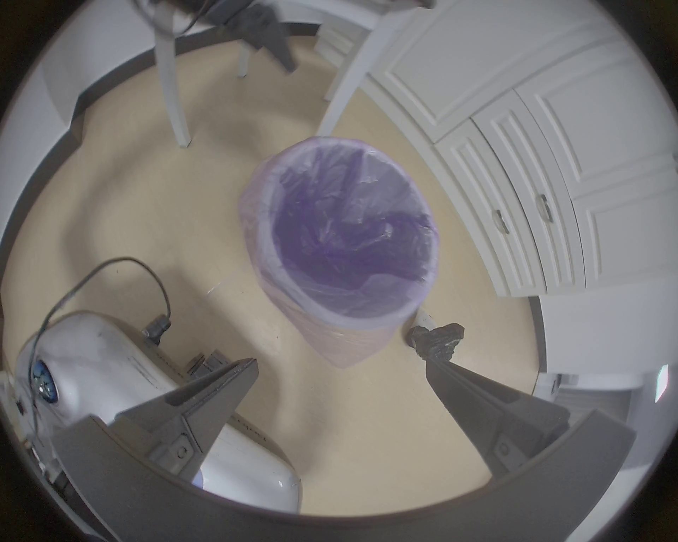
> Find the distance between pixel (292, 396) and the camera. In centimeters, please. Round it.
The camera is 35 cm from pixel (292, 396).
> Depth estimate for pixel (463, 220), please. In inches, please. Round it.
Maybe 28 in.
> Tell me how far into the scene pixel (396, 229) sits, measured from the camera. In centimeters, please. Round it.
Depth: 28 cm.
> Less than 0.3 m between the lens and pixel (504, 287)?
no
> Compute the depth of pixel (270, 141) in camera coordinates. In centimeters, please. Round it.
That's 41 cm.
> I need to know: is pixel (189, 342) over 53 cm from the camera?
no
